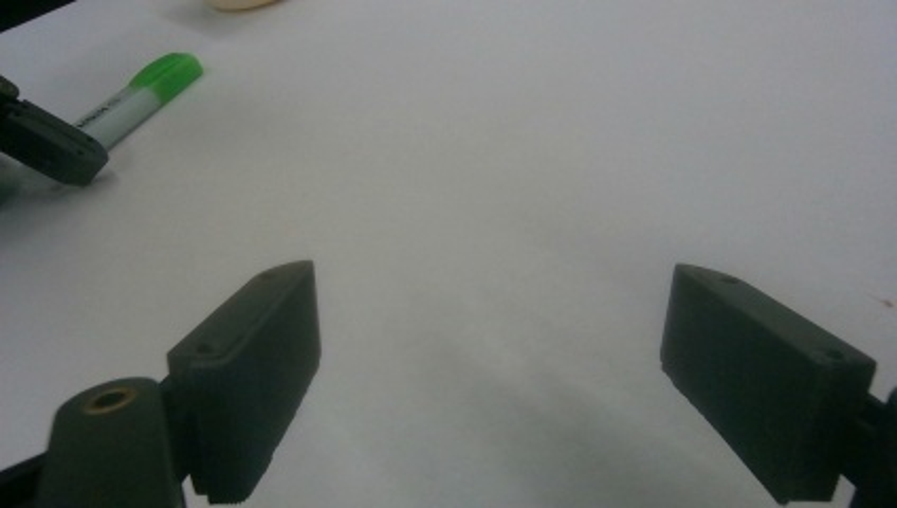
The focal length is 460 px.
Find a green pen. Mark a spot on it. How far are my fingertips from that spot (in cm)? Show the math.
Where the fingertips would meet: pixel (484, 280), depth: about 11.2 cm
Green pen: pixel (166, 77), depth: about 30.1 cm
Ahead = object depth - fingertip depth = 30.1 - 11.2 = 18.9 cm
Right of the fingertips: about -19.5 cm
Down from the fingertips: about -12.3 cm
Distance = sqrt(ahead^2 + right^2 + down^2) = sqrt(18.9^2 + (-19.5)^2 + (-12.3)^2) = 29.8 cm
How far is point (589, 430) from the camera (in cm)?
14.7
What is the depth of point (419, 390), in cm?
16.3
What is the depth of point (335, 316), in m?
0.187
